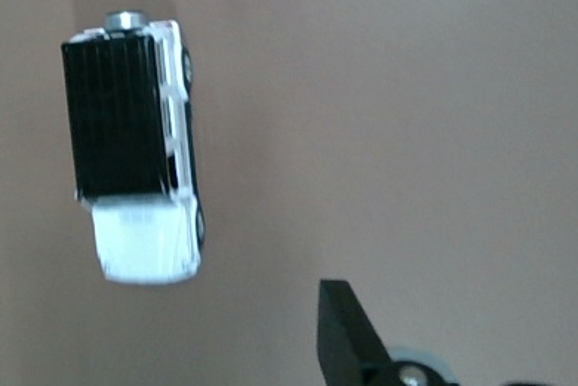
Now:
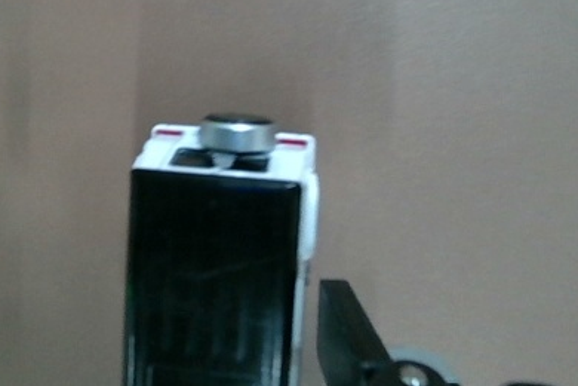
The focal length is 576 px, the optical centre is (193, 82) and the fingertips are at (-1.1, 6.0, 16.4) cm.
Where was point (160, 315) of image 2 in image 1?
[87, 123]
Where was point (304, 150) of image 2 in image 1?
[169, 29]
